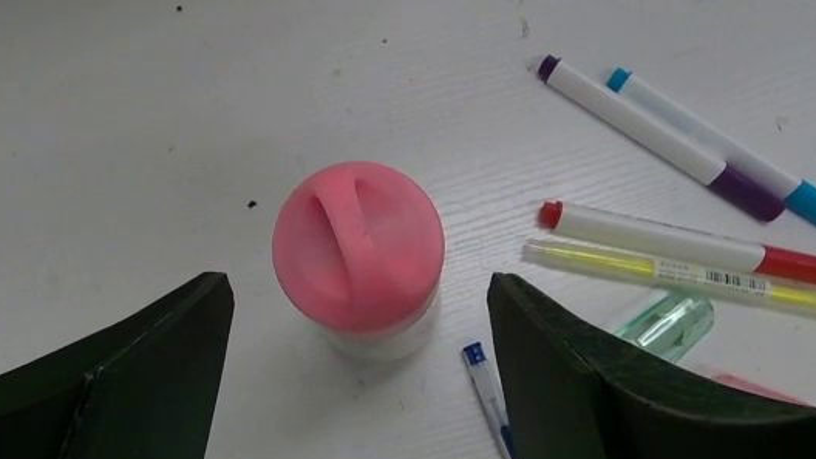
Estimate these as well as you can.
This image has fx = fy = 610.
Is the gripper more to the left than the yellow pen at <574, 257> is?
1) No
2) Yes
2
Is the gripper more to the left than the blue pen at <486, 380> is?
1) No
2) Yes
2
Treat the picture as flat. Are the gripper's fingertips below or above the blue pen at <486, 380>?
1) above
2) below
1
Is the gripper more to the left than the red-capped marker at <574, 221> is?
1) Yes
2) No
1
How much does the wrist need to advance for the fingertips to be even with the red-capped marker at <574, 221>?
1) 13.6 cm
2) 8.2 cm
2
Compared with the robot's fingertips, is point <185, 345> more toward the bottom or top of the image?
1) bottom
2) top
1
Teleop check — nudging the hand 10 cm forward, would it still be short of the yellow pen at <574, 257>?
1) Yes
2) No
2
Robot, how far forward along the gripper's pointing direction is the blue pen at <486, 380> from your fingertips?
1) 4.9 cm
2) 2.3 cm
2
